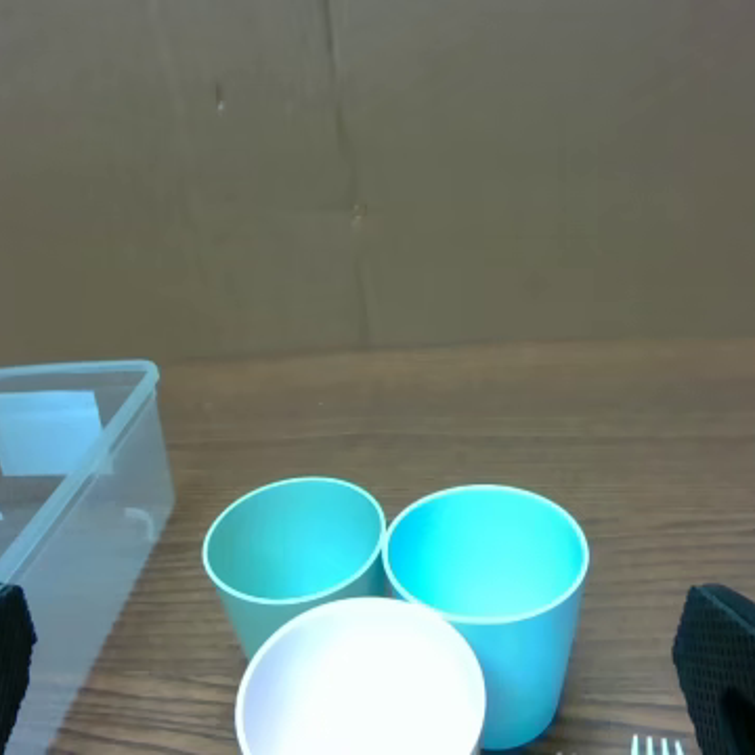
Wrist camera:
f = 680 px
**Question:** If the white cup at (361, 684) started tipping sideways toward the teal cup at (487, 546), which side of the white cup at (361, 684), left or right as the camera sees it, would need a brace?
[A] left [B] right
**Answer:** [B] right

**Question:** If this photo were mirrored horizontally, which would appear on the right, the teal cup at (487, 546) or the white cup at (361, 684)?
[A] the teal cup [B] the white cup
**Answer:** [B] the white cup

